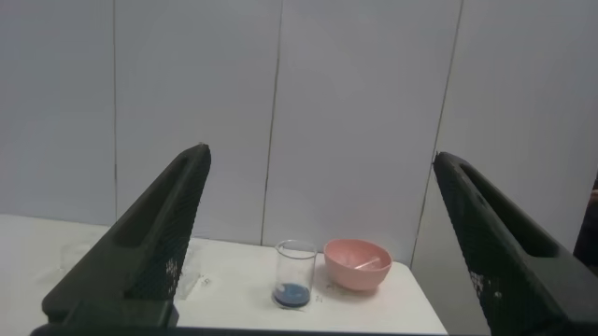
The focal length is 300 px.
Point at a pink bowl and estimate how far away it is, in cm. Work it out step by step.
Location: (348, 252)
Edges: (326, 264), (391, 264)
Size in the image = 391 - 326 = 65 px
Real size ≈ 14.4 cm
Distance from the camera = focal length * real size / size in the image = 300 * 14.4 / 65 = 66.5 cm
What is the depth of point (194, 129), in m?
0.760
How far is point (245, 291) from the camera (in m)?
0.605
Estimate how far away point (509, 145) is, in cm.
71.9
